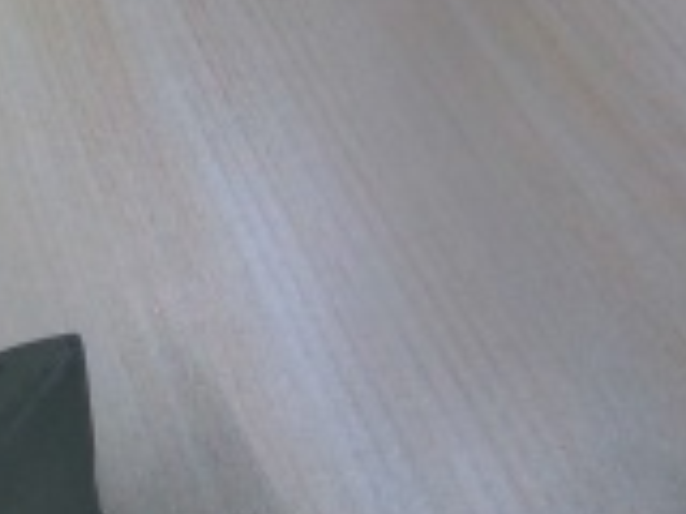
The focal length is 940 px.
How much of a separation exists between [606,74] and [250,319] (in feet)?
0.211

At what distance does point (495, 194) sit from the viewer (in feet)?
0.415

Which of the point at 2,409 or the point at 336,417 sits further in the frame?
the point at 336,417

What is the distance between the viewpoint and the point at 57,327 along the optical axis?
0.117 metres

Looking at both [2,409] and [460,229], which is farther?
[460,229]

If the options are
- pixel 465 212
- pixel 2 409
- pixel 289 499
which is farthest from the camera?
pixel 465 212

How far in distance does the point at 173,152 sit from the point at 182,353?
0.104 feet

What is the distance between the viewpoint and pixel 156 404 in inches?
4.37

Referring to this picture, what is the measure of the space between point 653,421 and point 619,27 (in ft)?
0.212

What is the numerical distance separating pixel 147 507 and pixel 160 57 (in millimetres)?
69

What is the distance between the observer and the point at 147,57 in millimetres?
142

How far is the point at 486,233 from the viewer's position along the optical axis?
4.84 inches

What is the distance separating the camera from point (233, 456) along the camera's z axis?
0.107m

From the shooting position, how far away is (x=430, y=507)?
0.338ft

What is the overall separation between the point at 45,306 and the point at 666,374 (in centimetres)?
7.8

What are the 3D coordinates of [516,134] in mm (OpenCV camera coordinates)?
(24, -17, 132)

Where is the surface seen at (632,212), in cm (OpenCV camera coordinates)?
(3.9, -0.6, 12.4)

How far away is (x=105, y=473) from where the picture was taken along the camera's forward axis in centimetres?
10.6

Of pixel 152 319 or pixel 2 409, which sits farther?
pixel 152 319

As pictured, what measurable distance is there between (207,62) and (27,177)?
1.23 inches

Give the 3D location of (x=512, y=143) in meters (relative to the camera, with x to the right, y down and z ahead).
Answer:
(0.024, -0.016, 0.131)

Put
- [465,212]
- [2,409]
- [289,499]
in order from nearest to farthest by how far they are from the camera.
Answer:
[2,409] < [289,499] < [465,212]

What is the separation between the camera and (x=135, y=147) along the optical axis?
13.2cm
